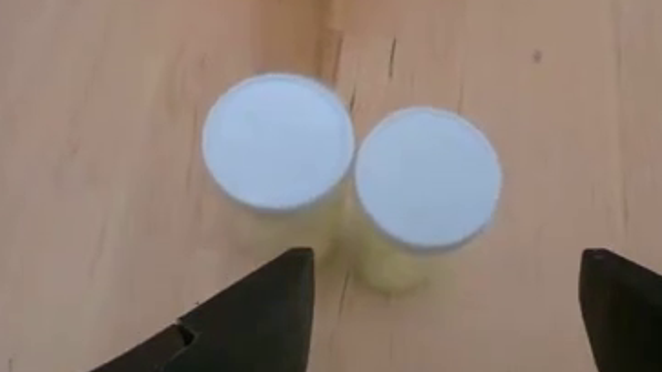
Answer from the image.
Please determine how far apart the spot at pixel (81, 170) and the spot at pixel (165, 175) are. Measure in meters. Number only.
0.022
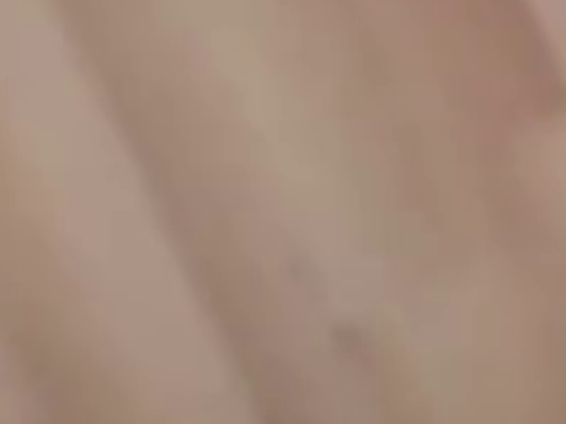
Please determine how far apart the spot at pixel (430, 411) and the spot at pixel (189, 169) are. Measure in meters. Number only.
0.072
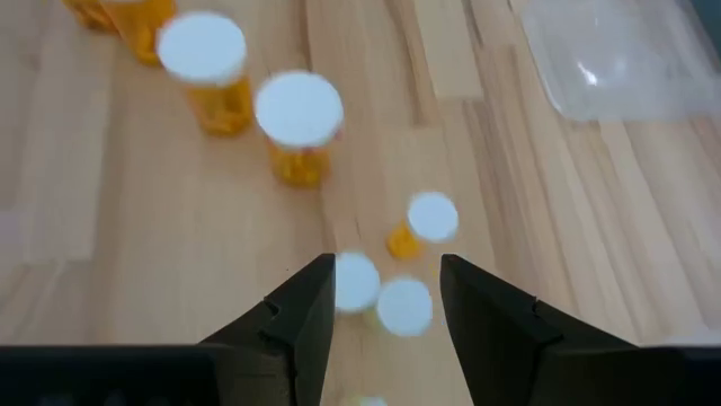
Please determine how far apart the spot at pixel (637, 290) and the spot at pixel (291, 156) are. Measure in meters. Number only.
0.255
